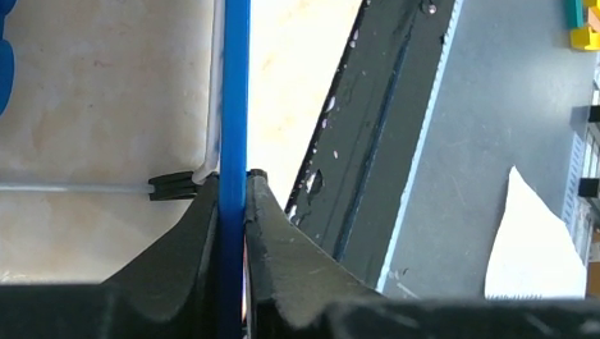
- I need the actual distance from the point at [589, 256] to the point at [550, 181], not the on-screen one. Round it. Spell it out.
- Eighteen centimetres.
- Depth reading at the point at [321, 164]? Round it. Spell it out.
- Forty-three centimetres.
- Tell me the distance from the viewpoint to the point at [589, 256]. Round it. Spell it out.
- Eighty-seven centimetres.
- Is the point at [430, 21] farther from the camera than the point at [110, 115]? (yes/no)
- Yes.
- Which is closer to where the photo was taken from, the point at [77, 266] or the point at [550, 181]?
- The point at [77, 266].
- What's the range from the camera to the point at [340, 161]? Round it. Spell it out.
- Forty-four centimetres.
